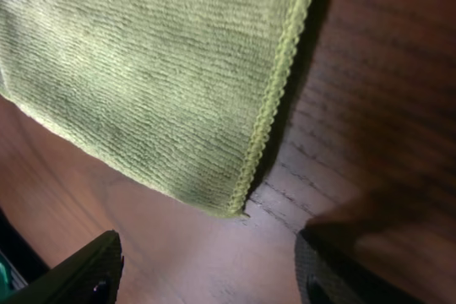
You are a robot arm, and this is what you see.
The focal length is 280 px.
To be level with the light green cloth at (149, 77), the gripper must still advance 1.4 inches.
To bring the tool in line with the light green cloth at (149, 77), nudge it left.
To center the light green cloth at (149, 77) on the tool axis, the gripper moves 0.9 inches to the left and 2.1 inches up.
